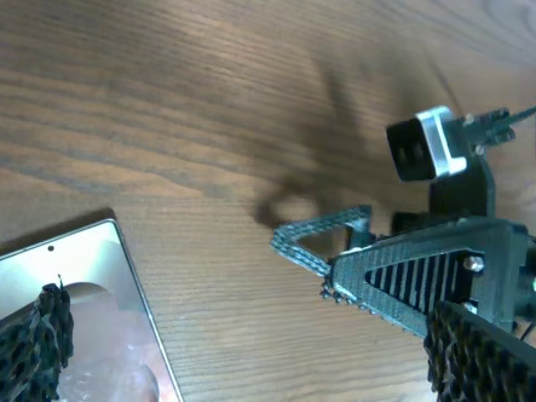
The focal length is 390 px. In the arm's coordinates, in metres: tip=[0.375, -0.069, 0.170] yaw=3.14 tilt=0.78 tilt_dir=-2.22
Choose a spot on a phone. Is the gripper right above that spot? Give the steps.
Phone: pixel (117, 371)
Spot straight below the gripper: (114, 271)
Offset right in the picture ≈ 0.006 m
Offset up in the picture ≈ -0.061 m
Picture right, in the arm's axes = (cos(yaw), sin(yaw)) = (cos(3.14), sin(3.14)) = (-1.000, 0.002)
Picture up, in the arm's axes = (-sin(yaw), cos(yaw)) = (-0.002, -1.000)
Move = offset right * picture right + offset up * picture up = 0.006 * (-1.000, 0.002) + (-0.061) * (-0.002, -1.000) = (-0.006, 0.061) m
Goal = tip + move = (0.375, -0.069) + (-0.006, 0.061) = (0.369, -0.008) m
Distance to move = sqrt((-0.006)^2 + 0.061^2) = 0.061 m
Lined up (within 0.02 m)? 0.061 >= 0.02, so no
